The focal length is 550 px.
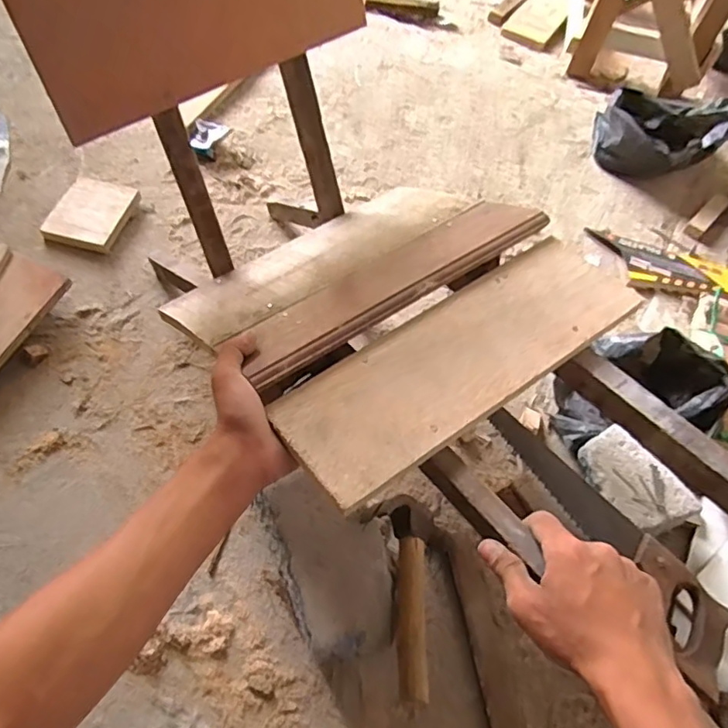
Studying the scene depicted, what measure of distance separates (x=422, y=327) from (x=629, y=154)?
2.241 feet

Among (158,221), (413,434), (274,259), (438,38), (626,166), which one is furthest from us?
(438,38)

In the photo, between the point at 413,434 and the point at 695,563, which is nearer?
the point at 413,434

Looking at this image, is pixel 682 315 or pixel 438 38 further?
pixel 438 38

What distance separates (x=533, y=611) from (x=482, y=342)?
0.757ft

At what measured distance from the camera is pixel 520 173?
41.06 inches

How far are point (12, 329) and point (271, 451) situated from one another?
0.500 meters

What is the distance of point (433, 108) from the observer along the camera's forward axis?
1111mm

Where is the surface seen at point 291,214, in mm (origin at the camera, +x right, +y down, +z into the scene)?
(-116, -224, 863)

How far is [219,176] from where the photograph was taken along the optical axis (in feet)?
3.066

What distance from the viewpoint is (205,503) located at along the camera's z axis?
383 mm

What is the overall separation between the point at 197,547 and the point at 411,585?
26.8 cm

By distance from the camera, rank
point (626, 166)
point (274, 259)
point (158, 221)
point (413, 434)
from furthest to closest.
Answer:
point (626, 166)
point (158, 221)
point (274, 259)
point (413, 434)

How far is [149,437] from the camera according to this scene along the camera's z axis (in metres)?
0.677

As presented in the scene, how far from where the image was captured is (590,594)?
0.357 metres

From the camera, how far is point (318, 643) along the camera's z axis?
51.5 centimetres

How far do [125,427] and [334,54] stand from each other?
2.854 ft

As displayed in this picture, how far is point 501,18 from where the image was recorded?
4.465ft

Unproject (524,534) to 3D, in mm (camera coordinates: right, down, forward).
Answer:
(118, 130, 421)

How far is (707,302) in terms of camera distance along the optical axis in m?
0.885

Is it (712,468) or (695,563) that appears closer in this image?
(712,468)

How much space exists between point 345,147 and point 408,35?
38.8 cm

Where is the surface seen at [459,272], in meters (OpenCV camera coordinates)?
(0.086, -0.083, 0.548)
